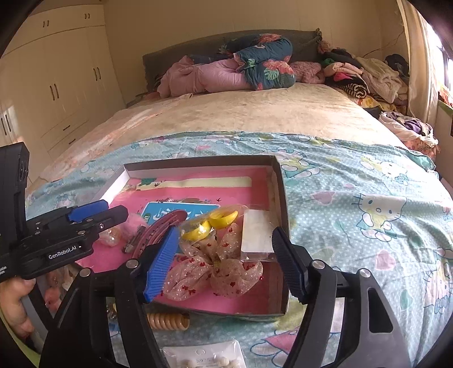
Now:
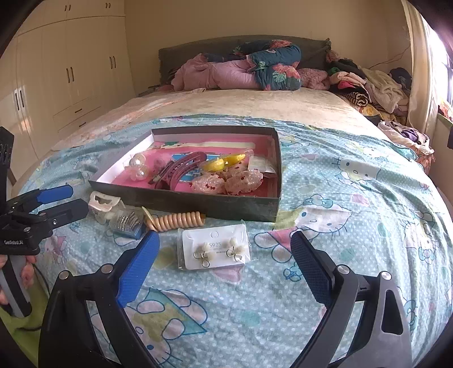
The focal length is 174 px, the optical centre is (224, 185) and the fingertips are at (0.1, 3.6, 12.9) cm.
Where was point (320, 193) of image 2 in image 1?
[339, 265]
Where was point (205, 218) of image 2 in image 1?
[190, 318]
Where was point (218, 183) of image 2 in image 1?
[200, 276]
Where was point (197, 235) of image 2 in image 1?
[180, 352]
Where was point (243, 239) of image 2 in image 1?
[235, 355]
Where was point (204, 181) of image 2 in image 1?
[181, 276]
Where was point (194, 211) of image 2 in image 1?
[174, 313]
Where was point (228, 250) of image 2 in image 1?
[218, 365]
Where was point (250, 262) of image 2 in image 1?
out of view
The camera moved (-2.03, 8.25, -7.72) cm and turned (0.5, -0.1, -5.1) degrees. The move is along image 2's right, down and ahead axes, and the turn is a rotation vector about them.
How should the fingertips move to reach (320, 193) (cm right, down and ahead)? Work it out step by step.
In image 1: (339, 265)
Lens distortion: too large to triangulate
Depth ≈ 21.5 cm
Right of the camera ≈ 13.1 cm
Down from the camera ≈ 1.1 cm
From the fingertips = (right, down, depth) - fingertips = (13.1, 1.1, 21.5) - (0.1, 3.6, 12.9) = (13.0, -2.5, 8.6) cm
Between the fingers? no
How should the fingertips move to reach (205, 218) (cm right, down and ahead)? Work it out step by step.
In image 1: (190, 318)
Lens distortion: too large to triangulate
Depth ≈ 20.3 cm
Right of the camera = (x - centre x) · depth / focal length = (205 - 224) · 20.3 / 174 = -2.2 cm
Down from the camera = (y - centre y) · depth / focal length = (218 - 185) · 20.3 / 174 = 3.9 cm
From the fingertips = (right, down, depth) - fingertips = (-2.2, 3.9, 20.3) - (0.1, 3.6, 12.9) = (-2.3, 0.3, 7.4) cm
Between the fingers? no
